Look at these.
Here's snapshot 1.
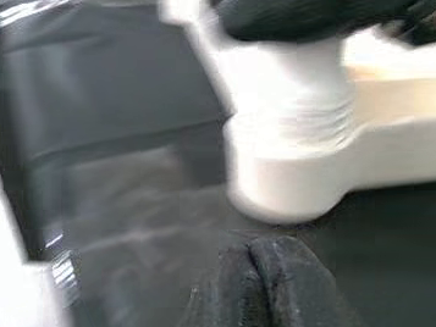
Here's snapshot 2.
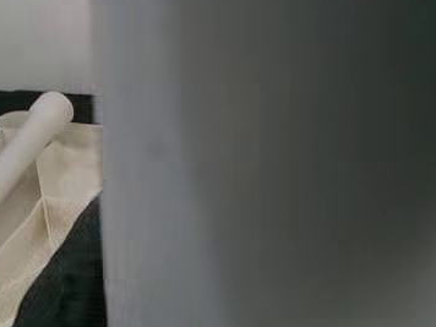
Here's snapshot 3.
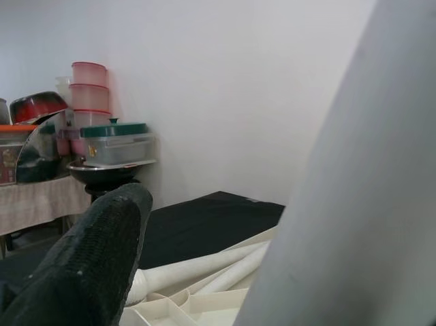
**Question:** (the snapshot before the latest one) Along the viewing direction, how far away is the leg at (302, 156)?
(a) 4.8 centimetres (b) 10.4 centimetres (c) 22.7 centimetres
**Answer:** a

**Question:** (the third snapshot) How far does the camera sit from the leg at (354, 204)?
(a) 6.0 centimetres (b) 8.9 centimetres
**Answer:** b

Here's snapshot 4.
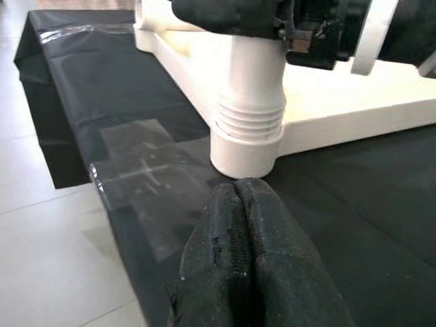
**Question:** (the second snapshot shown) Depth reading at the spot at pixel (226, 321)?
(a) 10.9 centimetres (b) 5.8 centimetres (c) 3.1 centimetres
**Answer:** b

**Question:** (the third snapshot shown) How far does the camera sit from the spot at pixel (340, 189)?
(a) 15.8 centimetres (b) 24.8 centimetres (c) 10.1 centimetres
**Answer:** c

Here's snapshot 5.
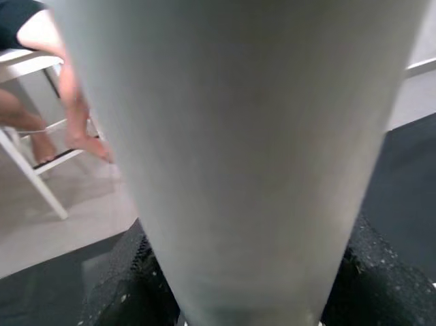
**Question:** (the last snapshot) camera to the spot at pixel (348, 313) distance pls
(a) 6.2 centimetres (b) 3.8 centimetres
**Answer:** a

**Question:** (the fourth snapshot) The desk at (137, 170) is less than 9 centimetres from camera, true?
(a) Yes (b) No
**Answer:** b

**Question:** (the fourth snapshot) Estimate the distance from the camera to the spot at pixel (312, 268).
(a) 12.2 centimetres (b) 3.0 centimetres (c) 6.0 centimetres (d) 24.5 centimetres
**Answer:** c

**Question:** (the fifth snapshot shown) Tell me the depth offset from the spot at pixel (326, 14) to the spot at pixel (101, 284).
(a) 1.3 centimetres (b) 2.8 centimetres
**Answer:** b

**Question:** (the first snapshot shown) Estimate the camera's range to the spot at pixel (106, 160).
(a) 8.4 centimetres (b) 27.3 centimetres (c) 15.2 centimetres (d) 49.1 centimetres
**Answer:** b

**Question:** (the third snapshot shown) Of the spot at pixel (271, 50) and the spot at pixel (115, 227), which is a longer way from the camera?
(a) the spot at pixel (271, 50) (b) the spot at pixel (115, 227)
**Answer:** a

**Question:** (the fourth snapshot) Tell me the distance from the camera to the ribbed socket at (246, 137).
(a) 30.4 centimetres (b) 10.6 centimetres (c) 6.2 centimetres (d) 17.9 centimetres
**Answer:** d

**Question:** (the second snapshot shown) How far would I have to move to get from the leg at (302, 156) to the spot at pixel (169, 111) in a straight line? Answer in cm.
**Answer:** 1.4 centimetres

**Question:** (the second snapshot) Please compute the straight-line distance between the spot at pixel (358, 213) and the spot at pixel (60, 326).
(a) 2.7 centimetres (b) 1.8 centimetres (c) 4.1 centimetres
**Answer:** c

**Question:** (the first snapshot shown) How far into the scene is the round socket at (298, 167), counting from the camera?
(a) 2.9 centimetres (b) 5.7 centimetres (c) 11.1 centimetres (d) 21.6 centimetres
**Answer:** d

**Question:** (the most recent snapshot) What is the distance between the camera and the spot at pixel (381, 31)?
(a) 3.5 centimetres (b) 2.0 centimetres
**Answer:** a

